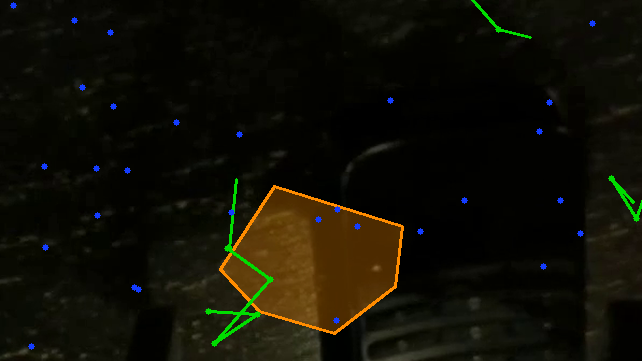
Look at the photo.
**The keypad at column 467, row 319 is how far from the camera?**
6.5 in

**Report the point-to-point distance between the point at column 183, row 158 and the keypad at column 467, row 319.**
2.7 in

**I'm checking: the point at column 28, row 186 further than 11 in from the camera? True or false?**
False

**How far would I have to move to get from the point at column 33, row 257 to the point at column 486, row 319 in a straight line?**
3.9 in

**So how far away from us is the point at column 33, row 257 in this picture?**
6.7 in

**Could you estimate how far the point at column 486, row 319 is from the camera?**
6.5 in

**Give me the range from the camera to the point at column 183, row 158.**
6.8 in

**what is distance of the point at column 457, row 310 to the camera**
6.5 in

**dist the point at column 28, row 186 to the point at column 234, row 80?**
2.0 in

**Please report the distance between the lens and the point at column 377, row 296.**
6.4 in

